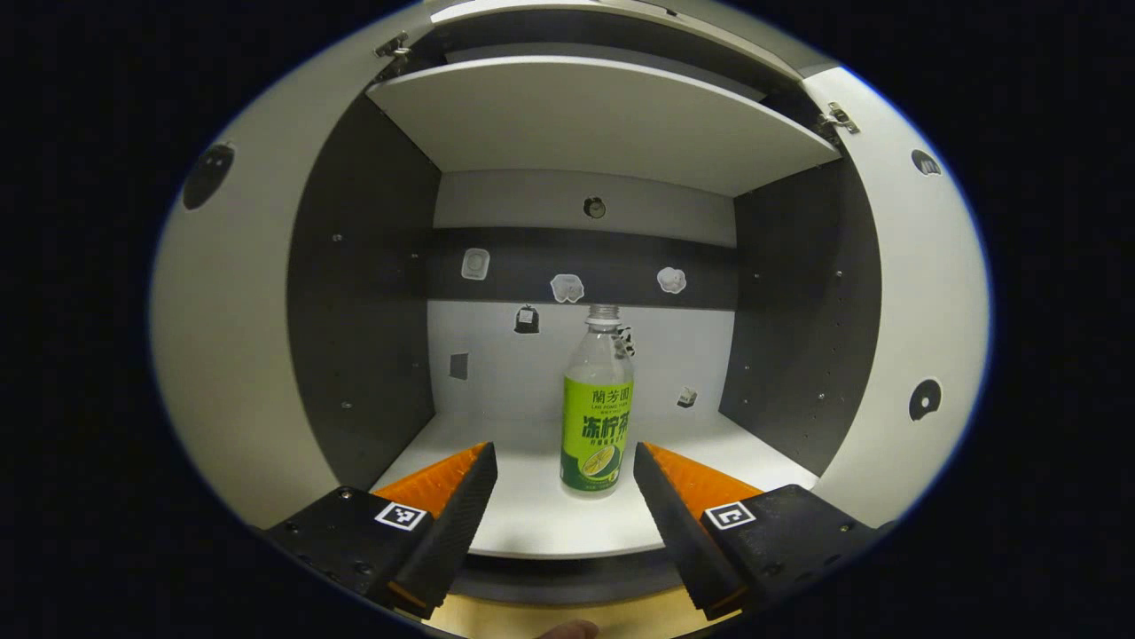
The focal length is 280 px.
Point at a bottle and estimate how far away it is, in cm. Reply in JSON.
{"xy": [600, 374], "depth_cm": 22.6}
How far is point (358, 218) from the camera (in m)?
0.189
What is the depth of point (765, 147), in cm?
20.7
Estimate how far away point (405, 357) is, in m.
0.313
